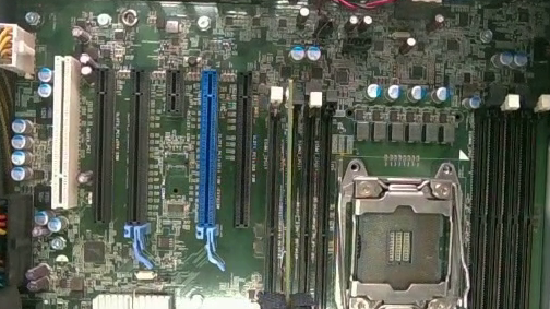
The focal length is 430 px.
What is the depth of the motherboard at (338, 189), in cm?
26.3
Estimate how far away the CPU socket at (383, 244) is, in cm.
26.6
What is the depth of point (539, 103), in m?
0.248
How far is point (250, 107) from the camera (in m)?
0.255
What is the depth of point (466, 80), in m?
0.262
